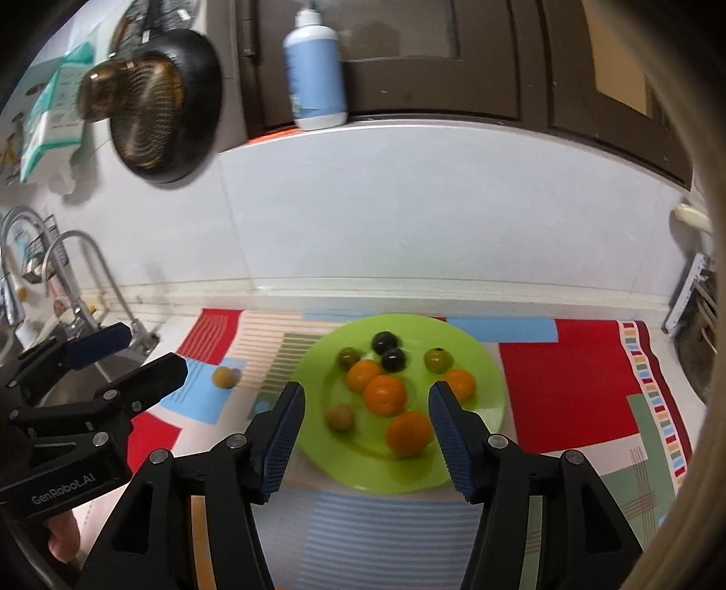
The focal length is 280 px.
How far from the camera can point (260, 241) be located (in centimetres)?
33.8

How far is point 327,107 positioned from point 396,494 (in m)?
0.378

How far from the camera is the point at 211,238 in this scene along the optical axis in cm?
34.4

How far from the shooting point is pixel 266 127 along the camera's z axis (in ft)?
0.983

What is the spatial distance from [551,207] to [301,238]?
0.993 feet

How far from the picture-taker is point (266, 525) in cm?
17.4

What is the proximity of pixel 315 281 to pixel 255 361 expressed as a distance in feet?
0.430

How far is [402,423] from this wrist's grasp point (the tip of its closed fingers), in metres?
0.103

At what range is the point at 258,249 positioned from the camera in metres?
0.347

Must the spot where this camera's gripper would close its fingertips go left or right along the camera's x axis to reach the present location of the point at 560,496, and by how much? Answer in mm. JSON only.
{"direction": "right", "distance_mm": 50}

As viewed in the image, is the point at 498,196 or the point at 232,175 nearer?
the point at 498,196

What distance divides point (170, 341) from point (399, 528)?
0.421 metres

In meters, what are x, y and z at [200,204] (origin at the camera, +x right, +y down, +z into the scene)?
(-0.226, -0.146, 0.310)

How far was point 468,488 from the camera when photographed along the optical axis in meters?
0.063

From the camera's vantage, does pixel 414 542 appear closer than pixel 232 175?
Yes

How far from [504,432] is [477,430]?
0.638ft

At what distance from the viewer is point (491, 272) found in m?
0.321

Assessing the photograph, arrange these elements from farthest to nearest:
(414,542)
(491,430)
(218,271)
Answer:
(218,271)
(491,430)
(414,542)

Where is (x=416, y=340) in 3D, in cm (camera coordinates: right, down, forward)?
(5.7, 3.4, 32.4)

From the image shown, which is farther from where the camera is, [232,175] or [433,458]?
[232,175]

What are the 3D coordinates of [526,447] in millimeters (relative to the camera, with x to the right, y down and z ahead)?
(152, 129, 213)

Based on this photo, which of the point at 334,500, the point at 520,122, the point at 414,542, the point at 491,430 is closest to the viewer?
the point at 414,542

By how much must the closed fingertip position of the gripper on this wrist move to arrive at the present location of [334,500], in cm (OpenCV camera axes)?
(-2.9, 12.2, 6.6)

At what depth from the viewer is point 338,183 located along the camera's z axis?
0.280m

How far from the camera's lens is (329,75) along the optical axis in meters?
0.213

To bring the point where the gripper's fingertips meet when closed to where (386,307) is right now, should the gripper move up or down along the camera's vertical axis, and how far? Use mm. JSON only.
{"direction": "up", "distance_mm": 43}

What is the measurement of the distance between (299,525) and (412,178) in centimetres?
34.5
